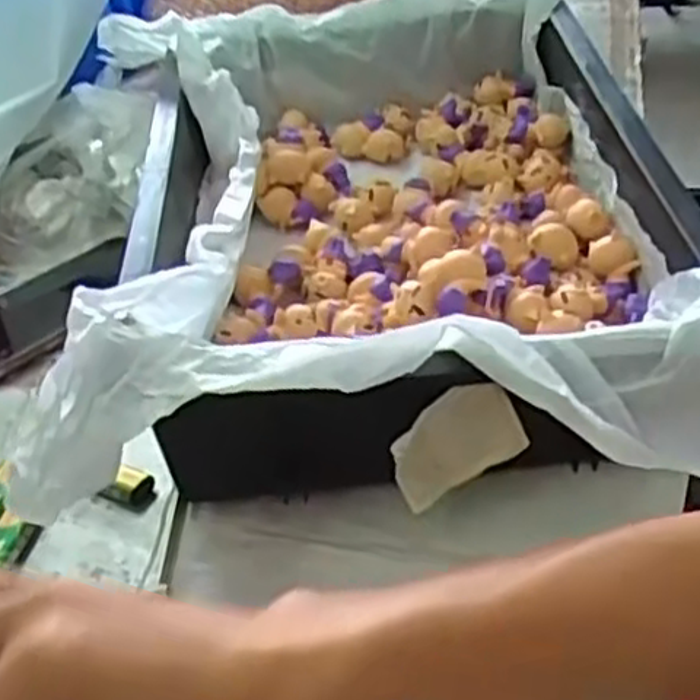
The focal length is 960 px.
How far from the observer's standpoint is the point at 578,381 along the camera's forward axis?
1.410ft

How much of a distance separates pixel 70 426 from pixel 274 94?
0.432 meters

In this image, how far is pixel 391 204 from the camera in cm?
69.7

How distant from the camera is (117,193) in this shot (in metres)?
0.744

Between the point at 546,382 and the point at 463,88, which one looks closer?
the point at 546,382

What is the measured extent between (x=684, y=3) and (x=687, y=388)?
89.55 inches

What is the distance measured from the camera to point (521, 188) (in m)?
0.679

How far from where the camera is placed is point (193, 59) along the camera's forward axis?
710 millimetres

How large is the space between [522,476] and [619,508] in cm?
5.1

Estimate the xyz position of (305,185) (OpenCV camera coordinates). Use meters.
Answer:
(-0.032, -0.118, 0.704)

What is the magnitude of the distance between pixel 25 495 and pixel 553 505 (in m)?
0.253

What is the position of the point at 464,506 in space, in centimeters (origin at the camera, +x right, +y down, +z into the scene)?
(5.8, 8.0, 48.5)

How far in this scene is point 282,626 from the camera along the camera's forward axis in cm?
33.0

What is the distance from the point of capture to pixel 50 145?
77.5 centimetres

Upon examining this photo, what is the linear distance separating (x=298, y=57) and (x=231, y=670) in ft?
1.907

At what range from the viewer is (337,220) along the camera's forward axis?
677 mm

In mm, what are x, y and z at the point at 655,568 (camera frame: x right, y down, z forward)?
(112, 80, 348)

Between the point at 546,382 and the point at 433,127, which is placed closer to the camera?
the point at 546,382

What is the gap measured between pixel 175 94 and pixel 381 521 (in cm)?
38.6

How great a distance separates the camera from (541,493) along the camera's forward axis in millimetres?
488

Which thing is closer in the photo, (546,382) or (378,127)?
(546,382)
